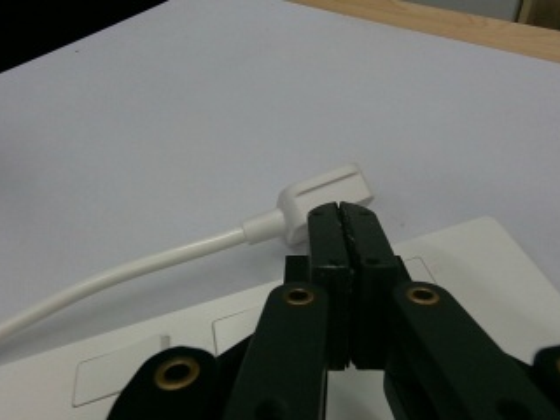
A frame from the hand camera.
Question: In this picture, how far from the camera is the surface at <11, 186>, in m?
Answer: 0.232 m

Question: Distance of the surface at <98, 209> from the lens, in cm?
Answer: 20.7 cm

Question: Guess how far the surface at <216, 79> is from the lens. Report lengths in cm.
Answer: 28.5 cm

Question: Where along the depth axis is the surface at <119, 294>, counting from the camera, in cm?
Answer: 16.7 cm

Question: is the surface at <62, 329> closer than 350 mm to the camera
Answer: Yes

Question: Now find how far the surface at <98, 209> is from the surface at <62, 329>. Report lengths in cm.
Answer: 6.9 cm

